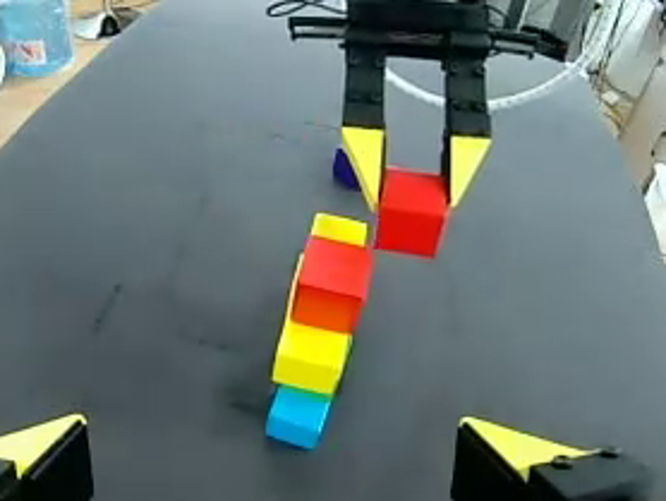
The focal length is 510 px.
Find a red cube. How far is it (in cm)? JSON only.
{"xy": [415, 200], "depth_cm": 22.8}
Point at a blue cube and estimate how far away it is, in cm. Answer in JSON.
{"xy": [298, 415], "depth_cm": 26.4}
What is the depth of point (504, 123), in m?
0.549
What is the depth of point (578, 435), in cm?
29.0
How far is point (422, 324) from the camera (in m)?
0.349
